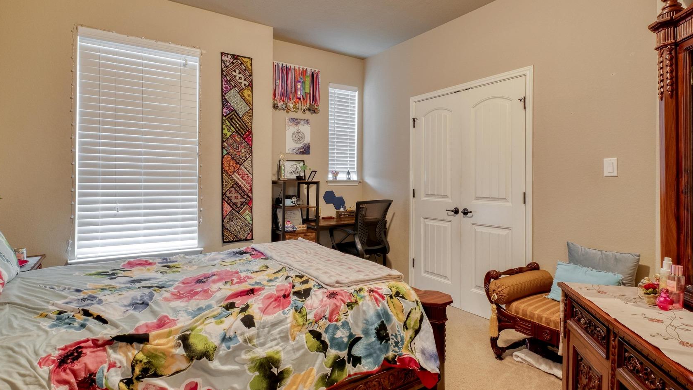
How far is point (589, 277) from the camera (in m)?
2.20
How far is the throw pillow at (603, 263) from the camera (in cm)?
226.4
